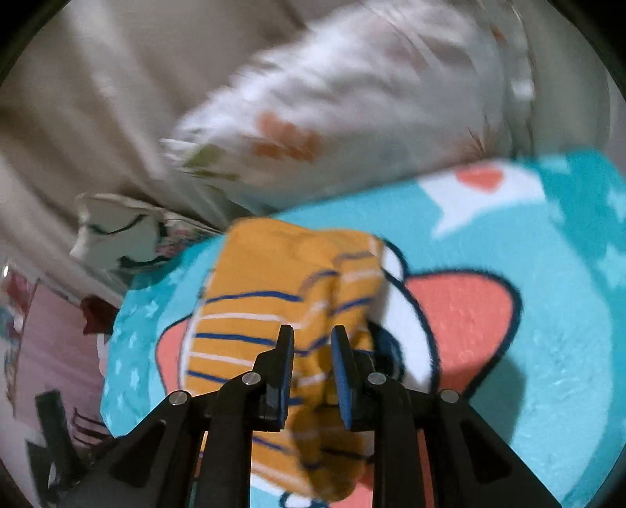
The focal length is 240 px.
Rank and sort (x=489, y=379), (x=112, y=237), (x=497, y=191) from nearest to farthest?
(x=489, y=379) < (x=497, y=191) < (x=112, y=237)

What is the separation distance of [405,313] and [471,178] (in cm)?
17.5

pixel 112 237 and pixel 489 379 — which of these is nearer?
pixel 489 379

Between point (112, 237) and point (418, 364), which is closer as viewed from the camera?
point (418, 364)

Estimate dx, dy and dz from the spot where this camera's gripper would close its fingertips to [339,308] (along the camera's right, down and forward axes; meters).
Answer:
(0.018, -0.007, 0.041)

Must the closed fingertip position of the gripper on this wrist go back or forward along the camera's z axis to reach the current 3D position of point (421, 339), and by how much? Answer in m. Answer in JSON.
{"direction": "forward", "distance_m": 0.049}

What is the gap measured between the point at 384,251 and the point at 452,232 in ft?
0.242

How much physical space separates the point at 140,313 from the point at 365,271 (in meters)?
0.580

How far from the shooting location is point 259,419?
0.065 m

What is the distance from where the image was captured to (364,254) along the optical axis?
0.200 m

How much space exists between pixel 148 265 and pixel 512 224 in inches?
26.45

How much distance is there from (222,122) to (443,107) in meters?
0.242

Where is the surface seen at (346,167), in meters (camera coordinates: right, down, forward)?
(0.042, -0.122, 0.273)

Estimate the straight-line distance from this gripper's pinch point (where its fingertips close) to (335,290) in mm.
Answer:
56

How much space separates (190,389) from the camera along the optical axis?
17.7 cm

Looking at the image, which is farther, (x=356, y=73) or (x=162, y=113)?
(x=162, y=113)

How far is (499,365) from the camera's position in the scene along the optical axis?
0.133 m

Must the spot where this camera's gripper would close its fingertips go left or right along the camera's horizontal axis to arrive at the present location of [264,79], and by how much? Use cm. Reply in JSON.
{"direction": "left", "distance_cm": 5.0}

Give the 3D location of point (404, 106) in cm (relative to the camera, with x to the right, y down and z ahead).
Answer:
(9.1, -15.8, 18.6)

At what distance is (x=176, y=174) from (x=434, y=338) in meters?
0.444

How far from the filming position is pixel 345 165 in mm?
270

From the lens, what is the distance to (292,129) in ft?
0.734

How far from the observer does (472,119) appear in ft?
0.598

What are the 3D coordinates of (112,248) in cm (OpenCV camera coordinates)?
(-42.6, -4.0, 38.3)

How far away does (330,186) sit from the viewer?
12.25 inches

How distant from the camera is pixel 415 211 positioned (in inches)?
9.50

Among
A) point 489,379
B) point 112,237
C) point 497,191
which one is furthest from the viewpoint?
point 112,237
